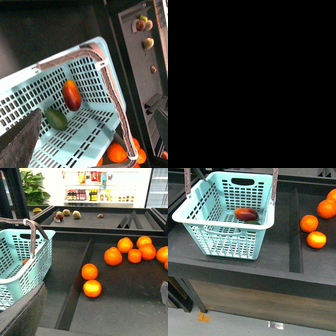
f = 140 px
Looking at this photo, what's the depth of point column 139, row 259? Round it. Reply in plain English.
Looking through the camera, point column 139, row 259 is about 30 in away.
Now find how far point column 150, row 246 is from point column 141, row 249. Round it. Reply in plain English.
The 3D distance between point column 141, row 249 and point column 150, row 246 comes to 2 in.
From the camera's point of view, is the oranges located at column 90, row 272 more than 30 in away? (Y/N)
N
